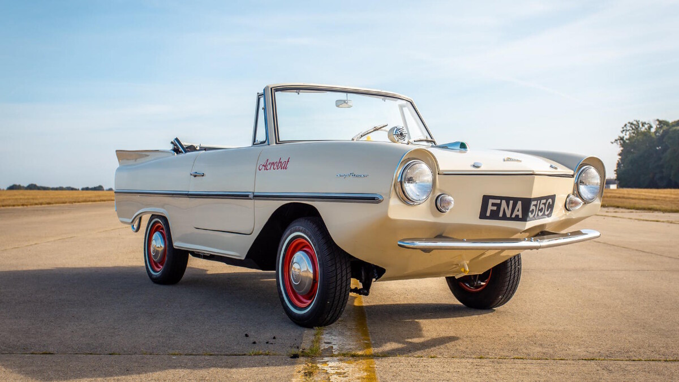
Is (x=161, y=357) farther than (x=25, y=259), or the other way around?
(x=25, y=259)

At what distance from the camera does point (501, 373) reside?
10.7 feet

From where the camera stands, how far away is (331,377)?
3.16 meters

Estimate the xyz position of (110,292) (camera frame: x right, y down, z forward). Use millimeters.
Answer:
(-2078, 917, 5684)

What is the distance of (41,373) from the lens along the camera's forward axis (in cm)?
323

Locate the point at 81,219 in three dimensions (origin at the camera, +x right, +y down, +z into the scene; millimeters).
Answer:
(-6477, 725, 15773)

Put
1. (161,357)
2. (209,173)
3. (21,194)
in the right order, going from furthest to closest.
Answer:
(21,194), (209,173), (161,357)

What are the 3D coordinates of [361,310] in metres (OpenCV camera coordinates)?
(0.18, 0.94, 4.93)

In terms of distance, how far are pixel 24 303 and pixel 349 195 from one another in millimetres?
3082

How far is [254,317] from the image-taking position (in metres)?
4.63

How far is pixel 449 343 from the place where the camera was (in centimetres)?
393

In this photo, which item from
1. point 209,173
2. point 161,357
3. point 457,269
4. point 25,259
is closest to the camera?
point 161,357

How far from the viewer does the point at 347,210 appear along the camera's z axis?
12.5ft

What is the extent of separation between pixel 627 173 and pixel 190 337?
82.7 metres

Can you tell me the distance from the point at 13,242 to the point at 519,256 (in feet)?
27.3

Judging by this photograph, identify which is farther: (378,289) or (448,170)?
(378,289)

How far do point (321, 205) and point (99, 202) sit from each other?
27523 millimetres

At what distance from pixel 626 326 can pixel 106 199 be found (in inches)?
1263

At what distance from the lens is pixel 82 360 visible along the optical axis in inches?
135

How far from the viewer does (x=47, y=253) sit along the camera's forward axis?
334 inches

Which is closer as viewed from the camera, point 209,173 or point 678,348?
point 678,348

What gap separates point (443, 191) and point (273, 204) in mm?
1345

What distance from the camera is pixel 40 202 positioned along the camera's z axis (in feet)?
84.2
